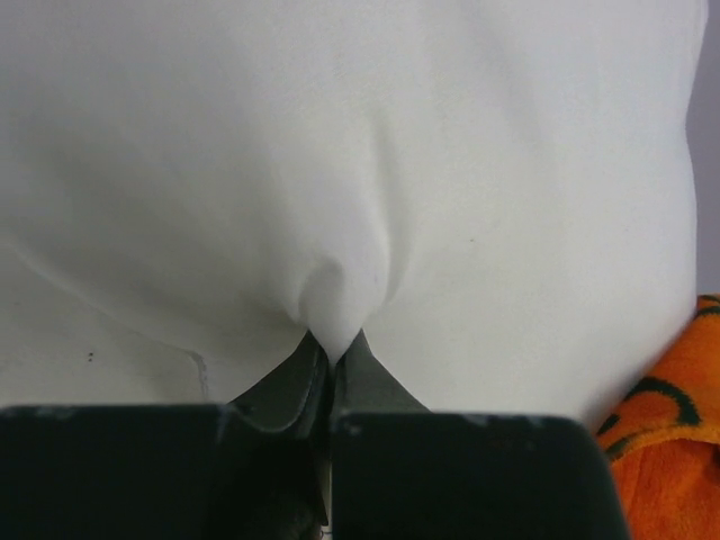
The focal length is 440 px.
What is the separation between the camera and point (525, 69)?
24.7cm

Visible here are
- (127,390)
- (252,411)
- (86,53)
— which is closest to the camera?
(252,411)

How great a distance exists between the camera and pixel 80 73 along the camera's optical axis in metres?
0.174

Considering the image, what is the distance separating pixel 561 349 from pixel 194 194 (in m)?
0.232

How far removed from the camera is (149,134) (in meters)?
0.180

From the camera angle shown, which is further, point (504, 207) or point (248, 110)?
point (504, 207)

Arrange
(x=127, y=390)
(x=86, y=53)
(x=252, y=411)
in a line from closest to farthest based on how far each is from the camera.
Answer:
(x=252, y=411)
(x=86, y=53)
(x=127, y=390)

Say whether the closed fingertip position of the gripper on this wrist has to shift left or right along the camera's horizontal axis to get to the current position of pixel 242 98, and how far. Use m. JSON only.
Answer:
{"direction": "left", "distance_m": 0.043}

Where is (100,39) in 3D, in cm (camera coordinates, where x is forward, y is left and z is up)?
(17.4, 10.2, 9.4)

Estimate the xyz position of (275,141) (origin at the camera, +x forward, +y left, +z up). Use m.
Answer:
(0.186, 0.035, 0.056)

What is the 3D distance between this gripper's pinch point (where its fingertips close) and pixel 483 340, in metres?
0.144

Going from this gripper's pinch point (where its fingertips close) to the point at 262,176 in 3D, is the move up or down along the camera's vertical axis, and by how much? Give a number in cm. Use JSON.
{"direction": "up", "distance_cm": 5.9}

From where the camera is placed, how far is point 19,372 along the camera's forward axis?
8.05 inches

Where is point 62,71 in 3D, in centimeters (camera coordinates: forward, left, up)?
(17.3, 11.7, 8.0)

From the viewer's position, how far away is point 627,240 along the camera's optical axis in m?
0.287

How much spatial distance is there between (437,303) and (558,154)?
0.117 m

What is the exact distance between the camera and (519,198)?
0.842 feet

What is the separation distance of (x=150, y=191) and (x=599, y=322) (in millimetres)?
268

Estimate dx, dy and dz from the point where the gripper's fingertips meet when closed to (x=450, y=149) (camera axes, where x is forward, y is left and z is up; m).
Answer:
(0.085, -0.054, 0.084)

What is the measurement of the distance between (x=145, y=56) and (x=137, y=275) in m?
0.093

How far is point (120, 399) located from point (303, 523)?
0.205 meters

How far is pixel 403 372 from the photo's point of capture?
25.4cm

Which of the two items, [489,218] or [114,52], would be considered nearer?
[114,52]

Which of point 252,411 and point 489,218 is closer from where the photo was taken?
point 252,411

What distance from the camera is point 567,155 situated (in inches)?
10.51

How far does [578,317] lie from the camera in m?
0.277
